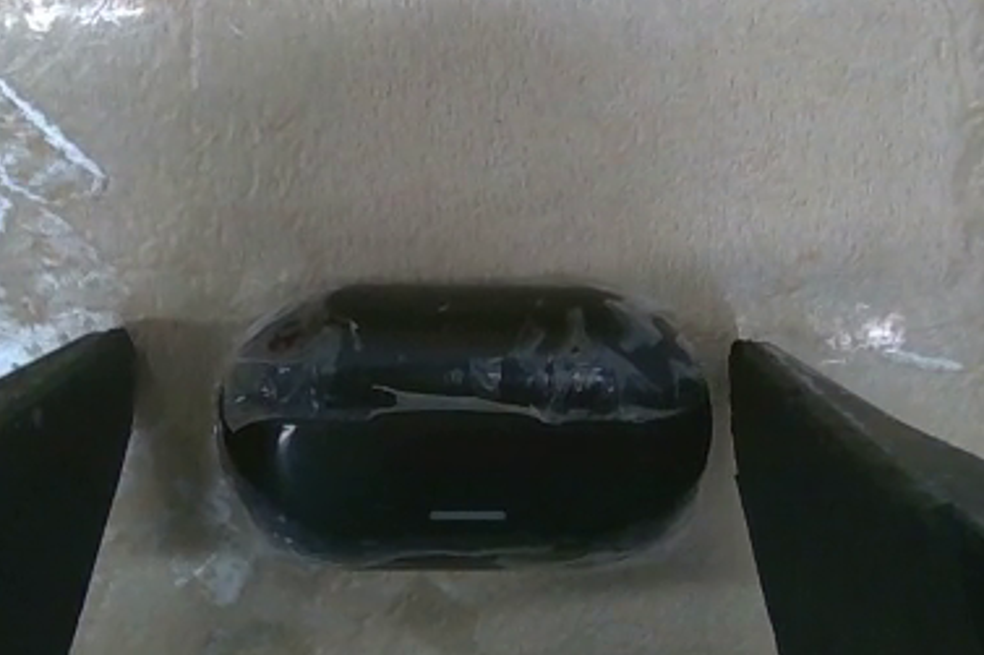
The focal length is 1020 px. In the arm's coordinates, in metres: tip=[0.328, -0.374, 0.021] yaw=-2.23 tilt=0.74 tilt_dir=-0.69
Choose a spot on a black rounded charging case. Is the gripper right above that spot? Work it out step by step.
Black rounded charging case: at (452, 426)
Where the gripper would land: (427, 361)
Error right in the image ≈ 0.003 m
Error up in the image ≈ -0.003 m
Image right, in the arm's axes = (cos(yaw), sin(yaw)) = (cos(-2.23), sin(-2.23)) = (-0.612, -0.790)
Image up, in the arm's axes = (-sin(yaw), cos(yaw)) = (0.790, -0.612)
Move = error right × image right + error up × image up = 0.003 × (-0.612, -0.790) + (-0.003) × (0.790, -0.612) = (-0.004, -0.001) m
Goal = tip + move = (0.328, -0.374) + (-0.004, -0.001) = (0.324, -0.375) m
Distance to move = √((-0.004)² + (-0.001)²) = 0.004 m
Lined up (within 0.02 m)? 0.004 < 0.02, so yes
